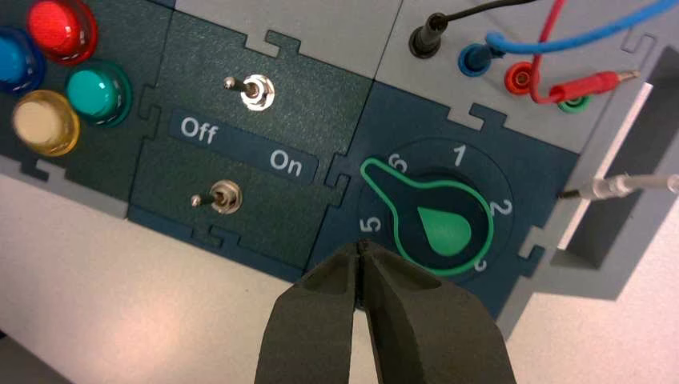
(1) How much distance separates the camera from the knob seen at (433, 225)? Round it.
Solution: Approx. 0.14 m
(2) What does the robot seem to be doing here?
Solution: It seems to be working at a panel of switches, buttons and a dial, with its gripper held near the dial.
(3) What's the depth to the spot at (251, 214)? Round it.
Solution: Approx. 0.17 m
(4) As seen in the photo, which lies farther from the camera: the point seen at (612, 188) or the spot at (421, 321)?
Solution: The point seen at (612, 188)
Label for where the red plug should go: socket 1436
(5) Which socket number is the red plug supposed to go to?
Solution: Socket 1436
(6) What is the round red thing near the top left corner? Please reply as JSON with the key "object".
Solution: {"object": "red push button"}
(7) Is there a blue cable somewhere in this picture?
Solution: Yes, there is a blue cable.
